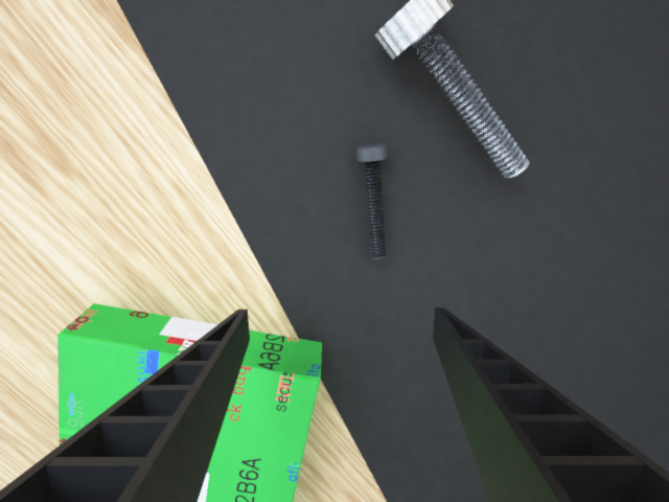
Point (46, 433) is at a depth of 20.8 centimetres.
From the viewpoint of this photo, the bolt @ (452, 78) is 14.2 centimetres away.
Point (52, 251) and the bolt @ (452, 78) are 16.9 centimetres apart.
